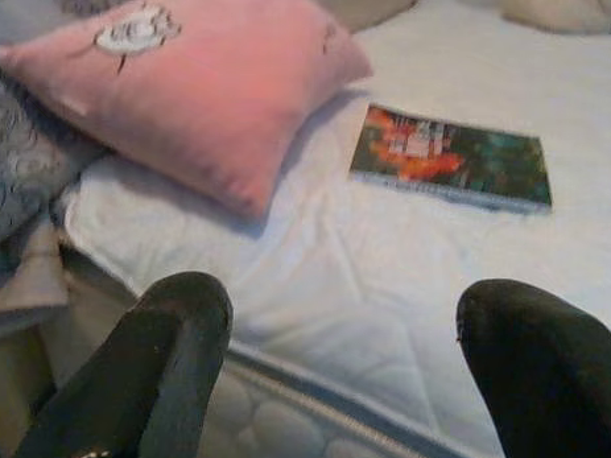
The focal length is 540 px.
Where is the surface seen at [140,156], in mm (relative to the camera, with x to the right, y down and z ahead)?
(-146, -64, 480)

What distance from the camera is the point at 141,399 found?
6.1 cm

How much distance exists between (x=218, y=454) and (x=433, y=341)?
238 millimetres

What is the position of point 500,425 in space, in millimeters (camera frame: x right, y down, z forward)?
(33, 34, 91)

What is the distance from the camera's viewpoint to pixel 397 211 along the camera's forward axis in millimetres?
498

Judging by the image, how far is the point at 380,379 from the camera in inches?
15.71

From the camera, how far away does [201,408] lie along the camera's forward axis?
0.09 meters

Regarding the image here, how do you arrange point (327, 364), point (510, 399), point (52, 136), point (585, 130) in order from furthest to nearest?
point (585, 130) > point (52, 136) > point (327, 364) > point (510, 399)

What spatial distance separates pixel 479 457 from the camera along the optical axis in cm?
37.0

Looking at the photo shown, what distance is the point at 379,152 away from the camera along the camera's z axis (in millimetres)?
562

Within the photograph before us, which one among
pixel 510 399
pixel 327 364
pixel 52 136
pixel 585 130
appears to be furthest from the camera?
pixel 585 130

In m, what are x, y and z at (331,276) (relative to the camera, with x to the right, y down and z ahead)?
(0.022, 0.039, 0.439)

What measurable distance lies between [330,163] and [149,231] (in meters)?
0.20

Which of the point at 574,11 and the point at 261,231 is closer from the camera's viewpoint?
the point at 261,231

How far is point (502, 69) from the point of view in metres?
0.89

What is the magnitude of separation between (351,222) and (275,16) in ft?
0.78

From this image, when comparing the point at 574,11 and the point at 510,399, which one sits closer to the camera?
the point at 510,399

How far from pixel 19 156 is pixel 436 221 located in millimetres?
374

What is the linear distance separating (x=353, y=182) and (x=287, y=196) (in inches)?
2.72

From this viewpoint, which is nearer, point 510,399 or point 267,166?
point 510,399

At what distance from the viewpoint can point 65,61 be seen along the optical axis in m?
0.46

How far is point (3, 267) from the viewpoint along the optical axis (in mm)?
499

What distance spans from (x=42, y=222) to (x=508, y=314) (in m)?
0.50
